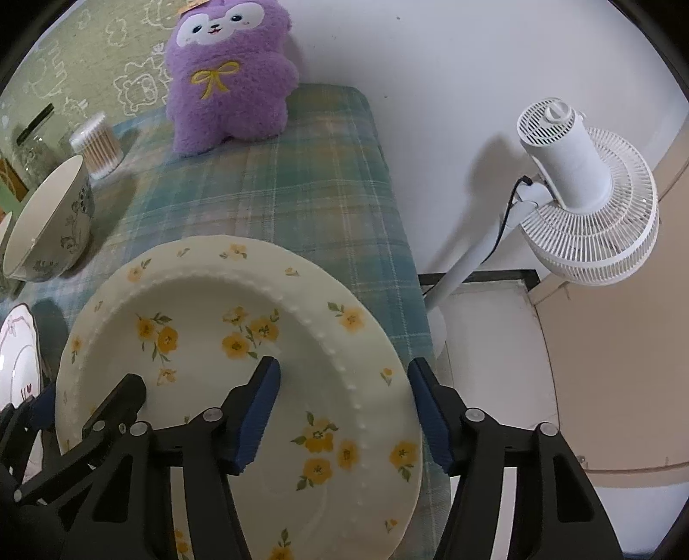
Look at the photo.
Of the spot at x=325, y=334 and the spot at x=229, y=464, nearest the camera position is the spot at x=229, y=464.
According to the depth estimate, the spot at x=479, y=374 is 845 millimeters from the camera.
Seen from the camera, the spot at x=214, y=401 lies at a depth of 120 millimeters.
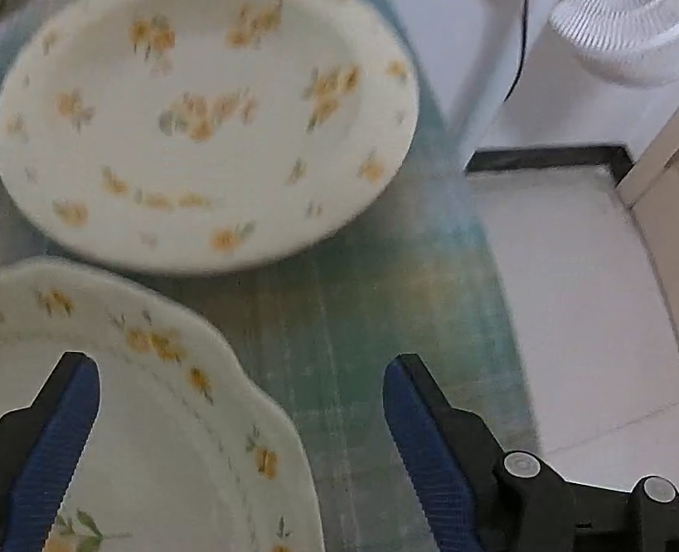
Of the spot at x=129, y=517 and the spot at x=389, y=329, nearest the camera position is the spot at x=129, y=517.
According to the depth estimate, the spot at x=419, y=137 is 259 millimeters from the camera.
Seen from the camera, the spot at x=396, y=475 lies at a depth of 191 millimeters.
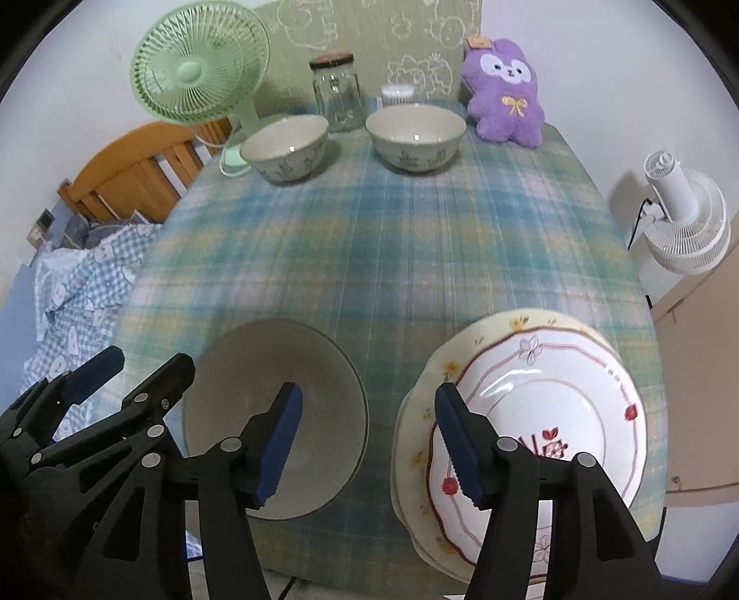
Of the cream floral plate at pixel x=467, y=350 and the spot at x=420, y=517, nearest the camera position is the spot at x=420, y=517.
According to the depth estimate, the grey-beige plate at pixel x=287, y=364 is 172 millimeters from the camera.
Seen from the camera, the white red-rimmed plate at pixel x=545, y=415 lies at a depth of 170 millimeters.
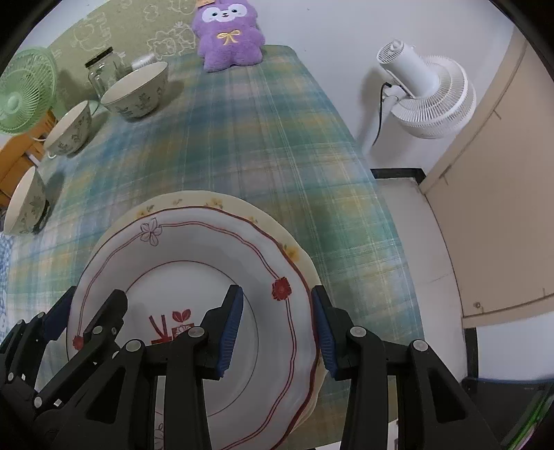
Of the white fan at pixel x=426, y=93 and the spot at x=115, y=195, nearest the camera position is the spot at x=115, y=195.
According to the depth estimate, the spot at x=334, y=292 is 168 millimeters from the camera.
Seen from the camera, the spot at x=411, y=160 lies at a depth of 943 millimeters.
